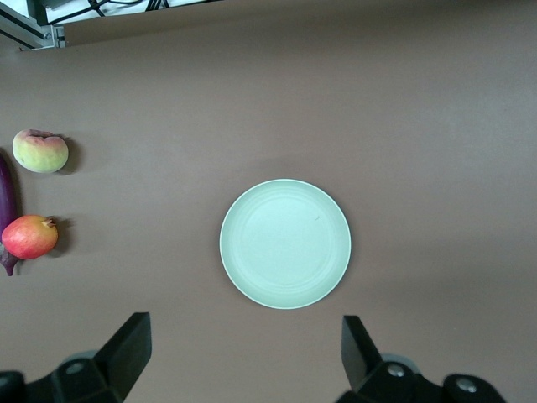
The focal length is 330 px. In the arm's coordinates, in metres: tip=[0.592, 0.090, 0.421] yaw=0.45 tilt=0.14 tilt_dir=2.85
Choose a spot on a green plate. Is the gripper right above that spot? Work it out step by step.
Green plate: at (286, 234)
Spot straight below the gripper: (287, 231)
Offset right in the image ~ -0.001 m
Offset up in the image ~ -0.005 m
Image right, in the arm's axes = (cos(yaw), sin(yaw)) = (cos(0.45), sin(0.45)) = (0.900, 0.435)
Image up, in the arm's axes = (-sin(yaw), cos(yaw)) = (-0.435, 0.900)
Move = offset right * image right + offset up * image up = -0.001 * (0.900, 0.435) + (-0.005) * (-0.435, 0.900) = (0.001, -0.005) m
Goal = tip + move = (0.592, 0.090) + (0.001, -0.005) = (0.593, 0.085) m
Distance to move = sqrt(0.001**2 + (-0.005)**2) = 0.005 m
Lined up (within 0.02 m)? 0.005 < 0.02, so yes
